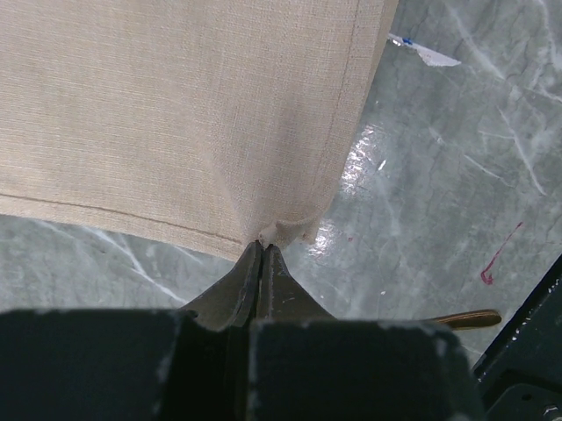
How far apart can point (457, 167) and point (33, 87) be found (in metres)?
0.210

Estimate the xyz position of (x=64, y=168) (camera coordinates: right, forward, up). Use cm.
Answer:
(-11.2, 17.8, 2.3)

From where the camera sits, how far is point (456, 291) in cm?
20.0

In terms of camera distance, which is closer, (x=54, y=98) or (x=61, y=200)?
(x=54, y=98)

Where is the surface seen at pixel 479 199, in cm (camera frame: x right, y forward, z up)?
(10.4, 17.8, 0.7)

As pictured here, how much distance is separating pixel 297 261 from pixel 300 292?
0.104 m

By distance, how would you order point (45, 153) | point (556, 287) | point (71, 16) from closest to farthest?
point (71, 16) → point (45, 153) → point (556, 287)

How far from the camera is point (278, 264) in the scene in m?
0.117

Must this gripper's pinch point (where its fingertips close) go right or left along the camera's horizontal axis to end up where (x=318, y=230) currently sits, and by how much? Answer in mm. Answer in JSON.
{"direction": "right", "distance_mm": 27}

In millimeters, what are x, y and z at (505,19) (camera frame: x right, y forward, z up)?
(97, 146, 83)

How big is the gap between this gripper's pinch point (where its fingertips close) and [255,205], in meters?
0.036

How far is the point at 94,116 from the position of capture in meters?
0.166

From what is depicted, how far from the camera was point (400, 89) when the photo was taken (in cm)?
15.8

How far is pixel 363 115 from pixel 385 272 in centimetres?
9.0

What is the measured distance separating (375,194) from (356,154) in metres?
0.024

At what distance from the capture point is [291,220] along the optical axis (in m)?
0.180

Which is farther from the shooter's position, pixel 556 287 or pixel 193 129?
pixel 556 287

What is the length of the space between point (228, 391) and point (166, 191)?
13.5 cm

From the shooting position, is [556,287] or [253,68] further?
[556,287]

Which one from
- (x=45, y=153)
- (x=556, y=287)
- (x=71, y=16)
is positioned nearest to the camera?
(x=71, y=16)

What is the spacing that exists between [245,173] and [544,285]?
183mm

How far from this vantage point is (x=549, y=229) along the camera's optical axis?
183 millimetres

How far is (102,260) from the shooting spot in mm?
201

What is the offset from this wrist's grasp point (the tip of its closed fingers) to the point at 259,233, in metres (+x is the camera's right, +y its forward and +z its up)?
(-0.005, 0.030, 0.007)

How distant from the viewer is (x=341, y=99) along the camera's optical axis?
15.8 cm

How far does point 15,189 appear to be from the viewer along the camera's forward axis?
0.600ft

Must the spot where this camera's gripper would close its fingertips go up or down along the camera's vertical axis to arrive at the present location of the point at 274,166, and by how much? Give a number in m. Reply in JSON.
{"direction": "up", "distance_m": 0.041}
